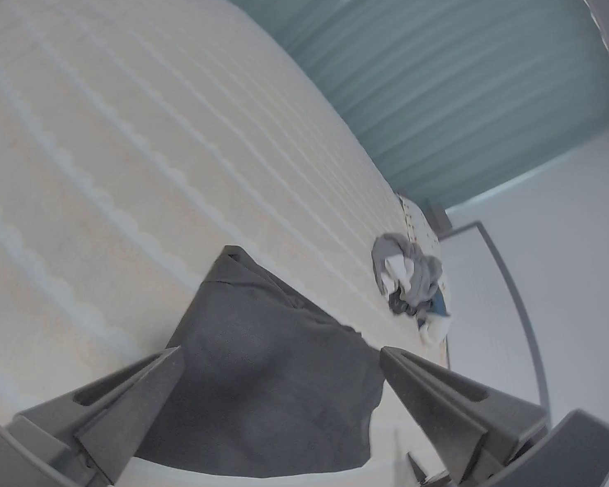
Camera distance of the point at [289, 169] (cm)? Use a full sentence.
From where the picture was taken, the point at [289, 169] is about 38.7 centimeters away.
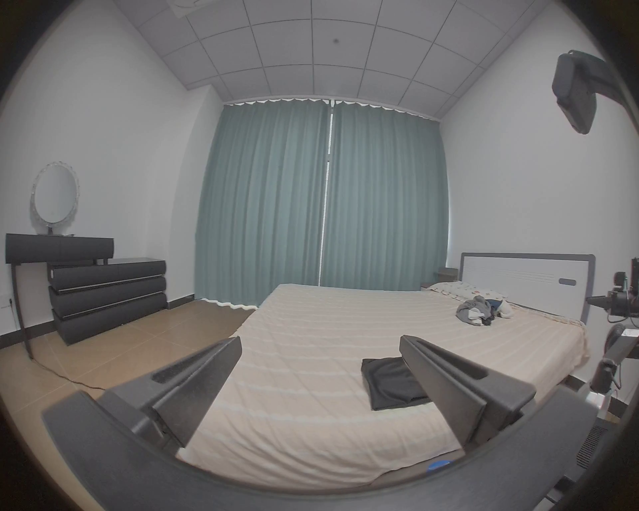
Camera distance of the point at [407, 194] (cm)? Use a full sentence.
From where the picture was taken, the point at [407, 194] is about 196.6 centimeters away.
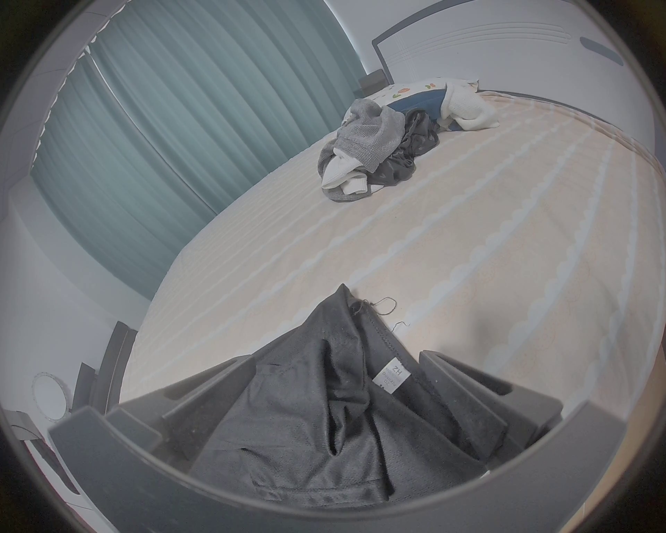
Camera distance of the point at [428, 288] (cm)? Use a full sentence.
From where the picture was taken, the point at [428, 288] is about 15.9 centimeters away.
